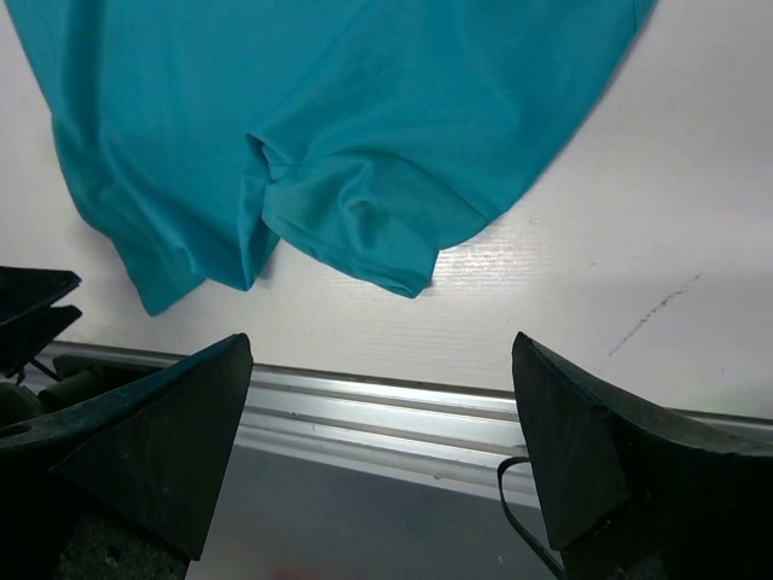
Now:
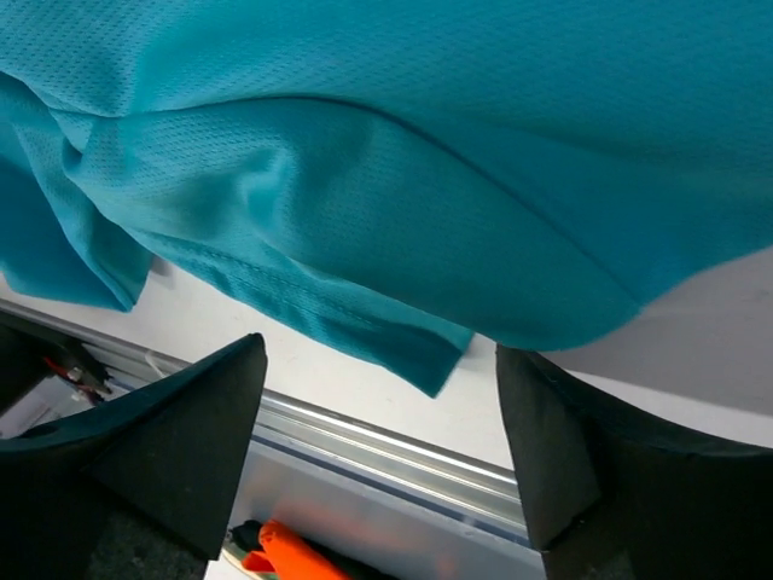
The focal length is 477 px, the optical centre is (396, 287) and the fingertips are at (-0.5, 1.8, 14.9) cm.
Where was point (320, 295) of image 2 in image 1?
[361, 258]
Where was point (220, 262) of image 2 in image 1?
[314, 243]
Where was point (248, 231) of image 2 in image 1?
[333, 224]
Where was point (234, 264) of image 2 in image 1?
[321, 244]
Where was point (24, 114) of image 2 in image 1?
[252, 168]
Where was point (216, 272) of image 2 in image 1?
[312, 249]
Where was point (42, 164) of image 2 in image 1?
[247, 194]
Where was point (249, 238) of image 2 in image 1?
[332, 228]
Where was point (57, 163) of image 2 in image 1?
[255, 193]
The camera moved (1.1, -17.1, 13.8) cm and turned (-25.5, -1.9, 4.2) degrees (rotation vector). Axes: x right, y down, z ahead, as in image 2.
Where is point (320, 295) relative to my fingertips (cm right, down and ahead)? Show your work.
In image 1: (361, 258)
Lens distortion: small
Corrected for the turn = (361, 258) rotated by (25.5, 1.9, -4.2) degrees = (362, 26)
Shift in y = 26 − 295 = -269 px
Pixels from centre = 26 − 287 = -261 px
Depth = (focal length × move down − pixels from centre × move ahead) / shift = (477 × (-17.1) − (-261) × 13.8) / (-269) = (-8156.7 − (-3601.8)) / (-269) = -4554.9 / (-269) = 16.9 cm
Right of the camera = (x − centre x) × depth / focal length = (320 − 396) × 16.9 / 477 = -2.7 cm
Down from the camera = (y − centre y) × depth / focal length = (295 − 287) × 16.9 / 477 = 0.3 cm
From the fingertips = (right, down, depth) − fingertips = (-2.7, 0.3, 16.9) − (-0.5, 1.8, 14.9) = (-2.2, -1.5, 2.0) cm
If I closed now, would that point be between the fingertips? no
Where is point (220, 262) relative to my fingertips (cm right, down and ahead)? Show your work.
In image 1: (314, 243)
Lens distortion: small
Corrected for the turn = (314, 243) rotated by (25.5, 1.9, -4.2) degrees = (307, 11)
Shift in y = 11 − 262 = -251 px
Pixels from centre = 11 − 287 = -276 px
Depth = (focal length × move down − pixels from centre × move ahead) / shift = (477 × (-17.1) − (-276) × 13.8) / (-251) = (-8156.7 − (-3808.8)) / (-251) = -4347.9 / (-251) = 17.3 cm
Right of the camera = (x − centre x) × depth / focal length = (220 − 396) × 17.3 / 477 = -6.4 cm
Down from the camera = (y − centre y) × depth / focal length = (262 − 287) × 17.3 / 477 = -0.9 cm
From the fingertips = (right, down, depth) − fingertips = (-6.4, -0.9, 17.3) − (-0.5, 1.8, 14.9) = (-5.9, -2.7, 2.4) cm
If I closed now, would that point be between the fingertips? no
